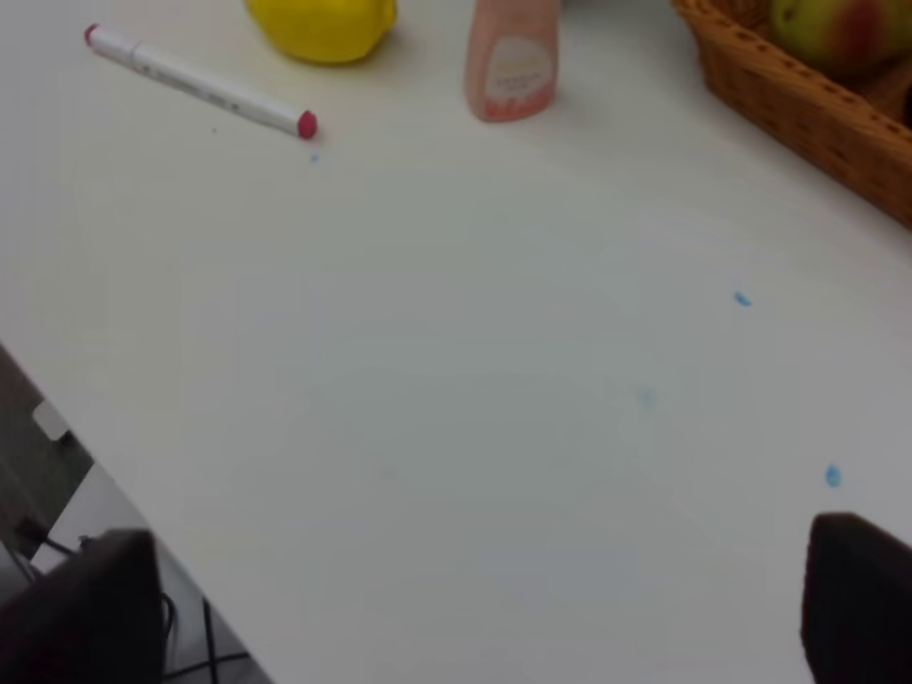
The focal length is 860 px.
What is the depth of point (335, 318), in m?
0.43
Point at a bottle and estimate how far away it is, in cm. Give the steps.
Position in the image: (510, 64)
Opposite edges: (468, 59), (558, 61)
Size in pixels = √((558 - 468)² + (61 - 59)²) = 90 px
Physical size ≈ 5.3 cm
Distance = focal length × physical size / size in pixels = 860 × 5.3 / 90 = 50.6 cm
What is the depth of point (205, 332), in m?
0.42
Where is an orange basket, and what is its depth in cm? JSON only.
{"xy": [844, 127], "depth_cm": 45.1}
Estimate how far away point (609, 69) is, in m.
0.55
